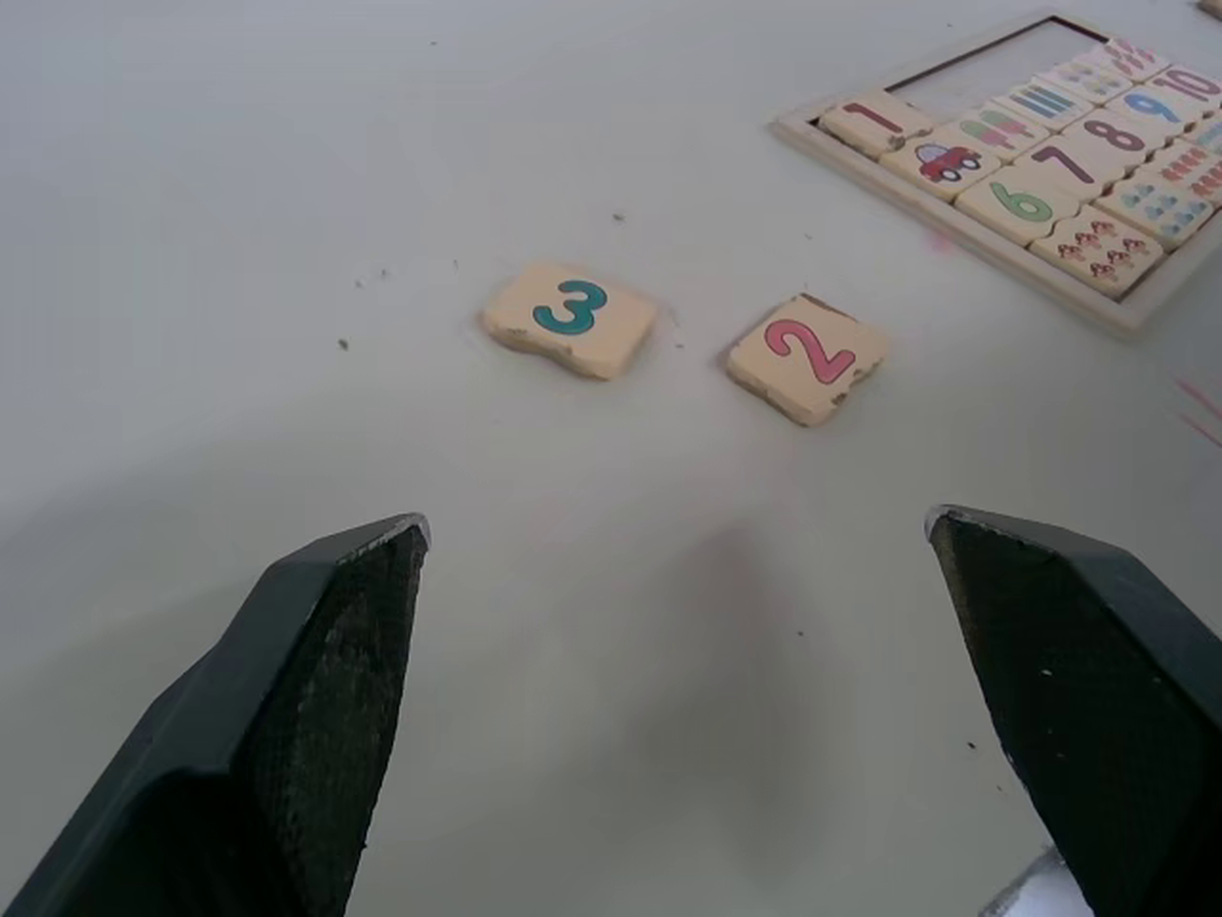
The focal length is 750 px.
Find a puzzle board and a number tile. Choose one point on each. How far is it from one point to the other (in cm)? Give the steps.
Puzzle board: pixel (1045, 142), depth ≈ 25.2 cm
Number tile: pixel (812, 352), depth ≈ 17.5 cm
Offset across the image ≈ 13.1 cm
Depth offset = 25.2 - 17.5 = 7.7 cm
Total distance = √(offset across the image² + depth offset²) = √(13.1² + 7.7²) = 15.2 cm
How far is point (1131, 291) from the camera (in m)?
0.213
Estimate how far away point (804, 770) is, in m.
0.118
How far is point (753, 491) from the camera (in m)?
0.152
